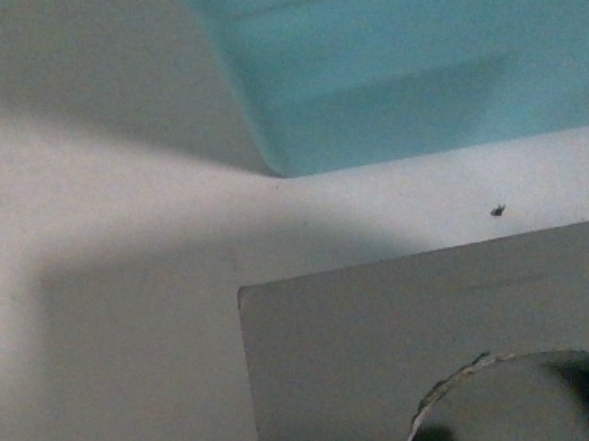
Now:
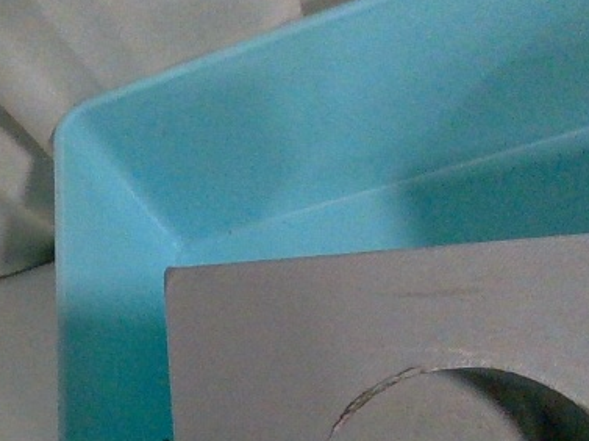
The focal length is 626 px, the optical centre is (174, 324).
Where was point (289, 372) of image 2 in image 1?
moved
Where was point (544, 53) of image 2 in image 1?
out of view
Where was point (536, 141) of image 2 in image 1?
out of view
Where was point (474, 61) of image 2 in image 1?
out of view
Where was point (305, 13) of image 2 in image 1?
out of view
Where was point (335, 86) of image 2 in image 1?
out of view
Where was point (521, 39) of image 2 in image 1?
out of view
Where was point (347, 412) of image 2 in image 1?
moved
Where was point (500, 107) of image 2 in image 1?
out of view
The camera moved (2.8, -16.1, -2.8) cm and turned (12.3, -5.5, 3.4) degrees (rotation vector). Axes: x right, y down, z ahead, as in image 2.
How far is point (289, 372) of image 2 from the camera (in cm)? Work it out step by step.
Match in image 1: it moved, so can't triangulate
Depth ≈ 9.9 cm
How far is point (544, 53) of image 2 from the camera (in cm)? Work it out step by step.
Match in image 1: out of view, so can't triangulate
Depth ≈ 22.3 cm
